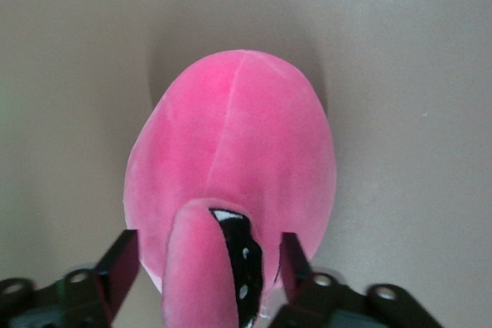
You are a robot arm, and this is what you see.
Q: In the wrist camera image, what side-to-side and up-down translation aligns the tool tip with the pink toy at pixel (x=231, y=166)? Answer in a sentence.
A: The offset is 1.1cm to the right and 5.0cm up.
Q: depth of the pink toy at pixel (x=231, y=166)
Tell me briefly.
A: About 15.1cm.
